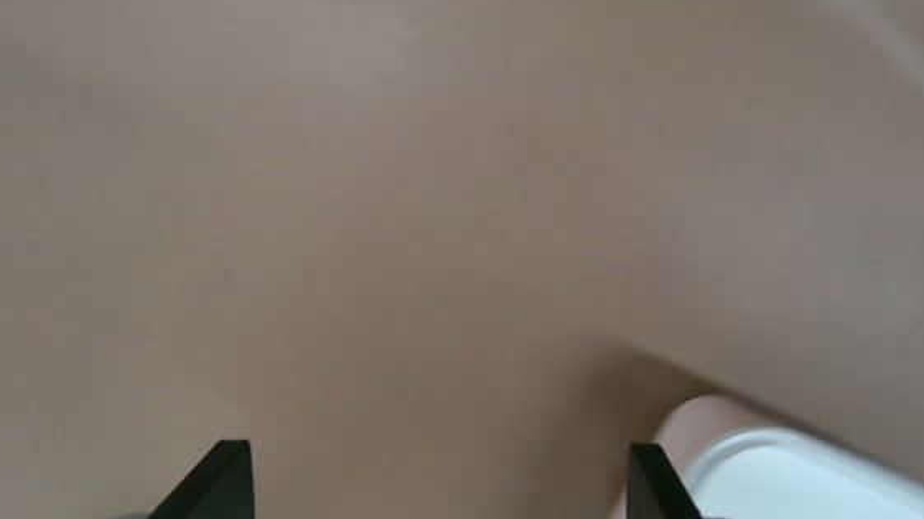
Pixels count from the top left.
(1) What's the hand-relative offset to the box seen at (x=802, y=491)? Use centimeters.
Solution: 25.4 centimetres right, 15.8 centimetres down, 30.2 centimetres forward
